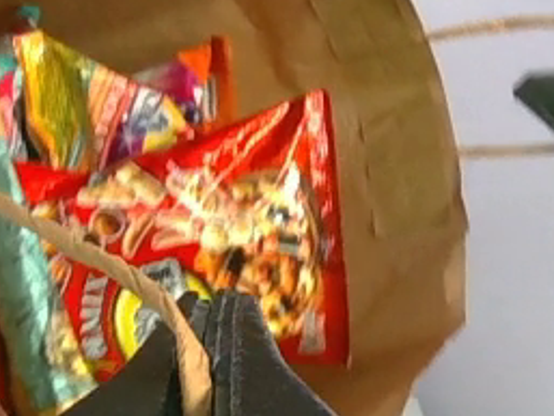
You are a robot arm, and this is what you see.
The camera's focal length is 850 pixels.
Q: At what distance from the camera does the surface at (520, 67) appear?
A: 0.818m.
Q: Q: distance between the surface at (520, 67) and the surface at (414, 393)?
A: 0.352m.
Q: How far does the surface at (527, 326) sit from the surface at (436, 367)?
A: 0.107m.
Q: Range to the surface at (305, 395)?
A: 0.095m.
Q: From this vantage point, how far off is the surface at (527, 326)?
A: 0.833m.
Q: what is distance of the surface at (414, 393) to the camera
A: 0.899m.
